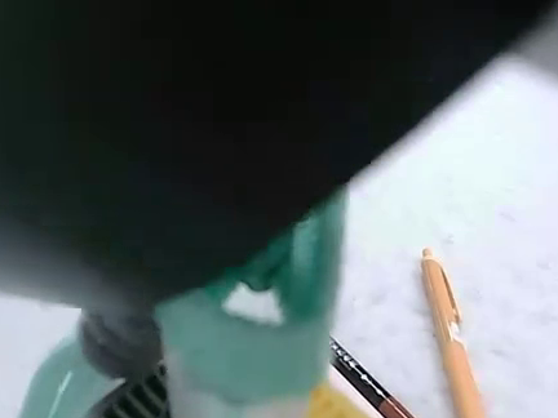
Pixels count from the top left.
Please tell me whether the brown pencil at (381, 395) or point (370, 187) is farther from the camera.
(a) point (370, 187)
(b) the brown pencil at (381, 395)
Answer:
(a)
Is the gap between the camera and point (548, 198) smaller than 40 inches?
(a) No
(b) Yes
Answer:
(b)
Depth to the orange pen at (456, 363), please.
(a) 29.1 inches
(b) 18.2 inches
(c) 11.3 inches
(d) 7.1 inches
Answer:
(c)
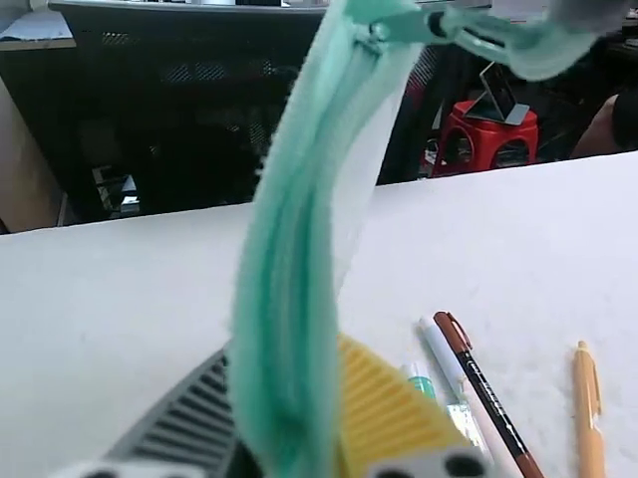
Please tell me whether the pouch at (300, 250) or point (106, 372) is farther from the camera.
(a) the pouch at (300, 250)
(b) point (106, 372)
Answer:
(b)
Is the gap between the camera and point (123, 268) smaller than 30 inches?
(a) Yes
(b) No
Answer:
(a)
Depth to point (160, 219), please.
(a) 8.5 inches
(b) 38.4 inches
(c) 18.0 inches
Answer:
(c)
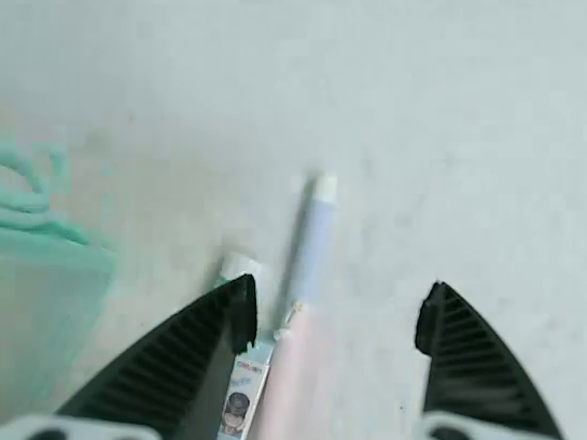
Please tell me whether point (419, 341) or point (2, 72) is farther from the camera.
(a) point (2, 72)
(b) point (419, 341)
Answer:
(a)
Is the gap between the camera and point (493, 1) smaller than 16 inches?
(a) Yes
(b) No
Answer:
(a)
Depth to the stationery at (308, 235), please.
(a) 6.7 inches
(b) 3.3 inches
(c) 4.7 inches
(d) 9.4 inches
Answer:
(d)
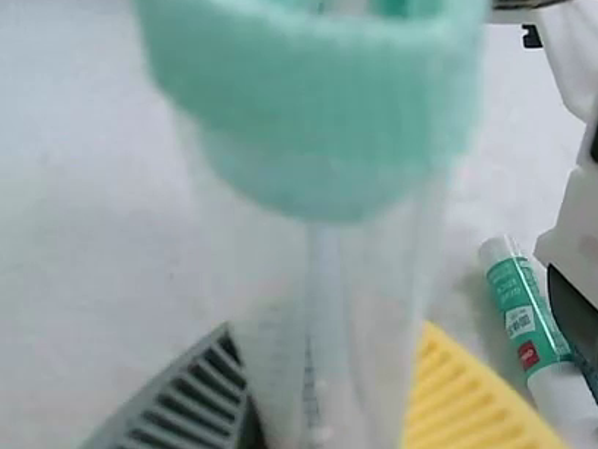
Please tell me whether point (56, 93) or point (194, 323) is farther from the camera.
(a) point (56, 93)
(b) point (194, 323)
Answer:
(a)
Is the gap between the camera and point (499, 367) smaller than 20 inches?
(a) No
(b) Yes
Answer:
(b)
Depth to point (32, 137), please.
(a) 8.7 inches
(b) 21.1 inches
(c) 13.5 inches
(d) 5.6 inches
Answer:
(c)
